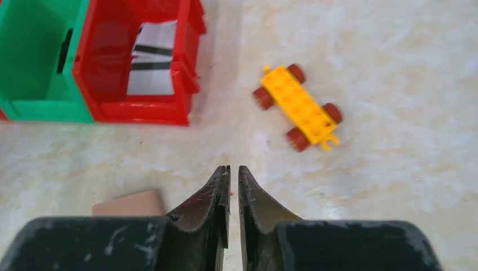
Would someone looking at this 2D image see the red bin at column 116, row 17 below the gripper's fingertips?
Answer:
No.
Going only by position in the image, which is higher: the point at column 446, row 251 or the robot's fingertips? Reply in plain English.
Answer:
In the image, the robot's fingertips appear higher than the point at column 446, row 251.
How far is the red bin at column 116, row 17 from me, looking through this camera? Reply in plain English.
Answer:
Relative to the camera, the red bin at column 116, row 17 sits at a depth of 31.2cm.
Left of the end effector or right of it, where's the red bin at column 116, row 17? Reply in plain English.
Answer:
Aligning the TCP with the red bin at column 116, row 17 requires a shift to the left.
